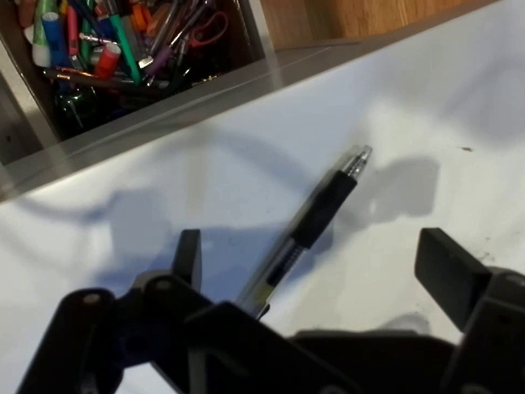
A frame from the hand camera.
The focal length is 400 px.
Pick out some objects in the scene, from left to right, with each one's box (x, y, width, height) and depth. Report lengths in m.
green glue stick: [32, 0, 24, 67], 0.438 m
blue marker: [42, 12, 29, 55], 0.425 m
red marker: [67, 6, 12, 50], 0.440 m
green pen: [80, 0, 15, 59], 0.451 m
red marker: [94, 43, 27, 36], 0.454 m
green pen: [103, 0, 39, 84], 0.458 m
purple pen: [144, 0, 69, 76], 0.471 m
pink scissors: [189, 11, 40, 38], 0.485 m
black clear pen: [236, 146, 136, 172], 0.192 m

